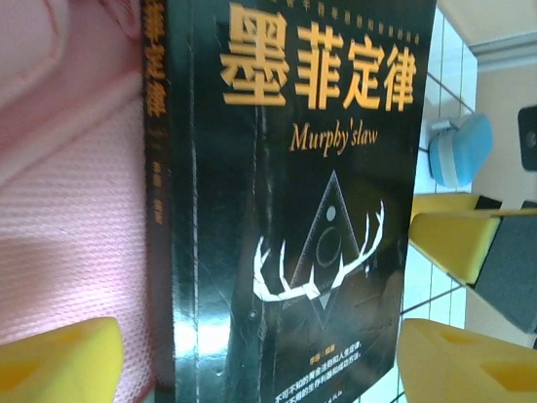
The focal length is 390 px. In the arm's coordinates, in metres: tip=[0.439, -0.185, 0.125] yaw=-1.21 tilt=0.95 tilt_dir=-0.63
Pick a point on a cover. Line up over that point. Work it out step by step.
Cover: at (286, 65)
Going straight down, the gripper lands at: (176, 310)
Gap right in the image ~ 0.030 m
Gap up in the image ~ 0.076 m
Image right, in the arm's axes = (cos(yaw), sin(yaw)) = (cos(-1.21), sin(-1.21)) = (0.353, -0.936)
Image up, in the arm's axes = (-sin(yaw), cos(yaw)) = (0.936, 0.353)
Move = gap right * image right + gap up * image up = 0.030 * (0.353, -0.936) + 0.076 * (0.936, 0.353) = (0.082, -0.001) m
New position = tip + move = (0.439, -0.185) + (0.082, -0.001) = (0.521, -0.186) m
Distance to move = sqrt(0.082**2 + (-0.001)**2) = 0.082 m
Already lined up (within 0.02 m)? 0.082 >= 0.02, so no
